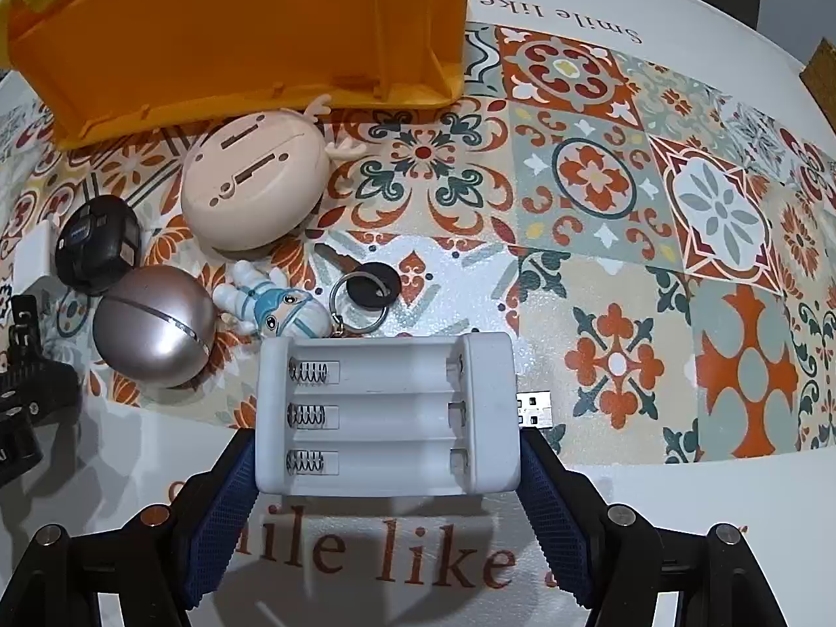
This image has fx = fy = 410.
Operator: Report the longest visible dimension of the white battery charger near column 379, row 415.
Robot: about 7.2 cm
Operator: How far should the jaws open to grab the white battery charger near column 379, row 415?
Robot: about 4.6 cm
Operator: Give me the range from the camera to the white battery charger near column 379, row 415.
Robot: about 11.4 cm
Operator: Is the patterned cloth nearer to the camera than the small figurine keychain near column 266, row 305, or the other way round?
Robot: the small figurine keychain
